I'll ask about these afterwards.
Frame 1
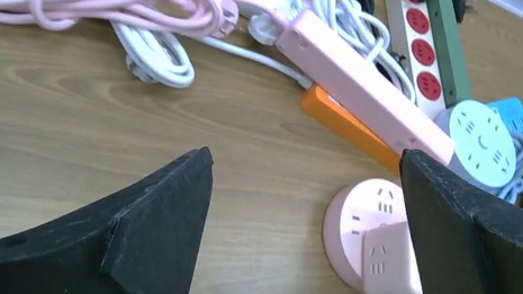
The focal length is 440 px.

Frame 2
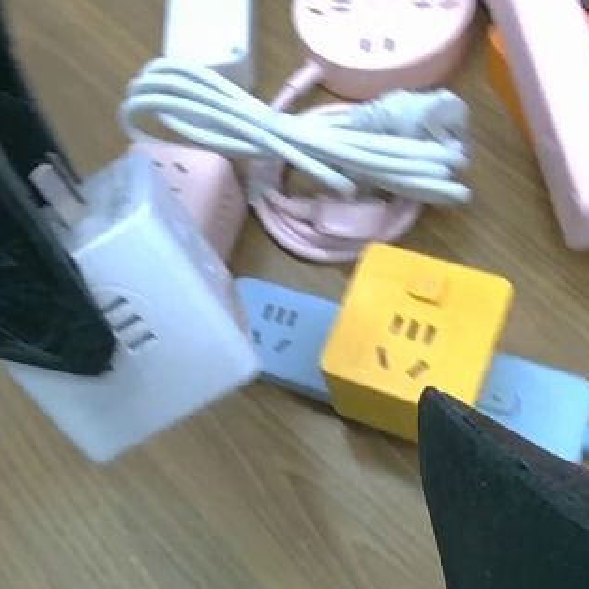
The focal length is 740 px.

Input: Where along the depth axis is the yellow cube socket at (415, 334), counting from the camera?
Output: 11.0 in
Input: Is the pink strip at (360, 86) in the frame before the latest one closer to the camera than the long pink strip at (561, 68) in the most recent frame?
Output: no
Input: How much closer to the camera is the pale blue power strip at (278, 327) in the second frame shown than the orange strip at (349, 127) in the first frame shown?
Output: 3.1 in
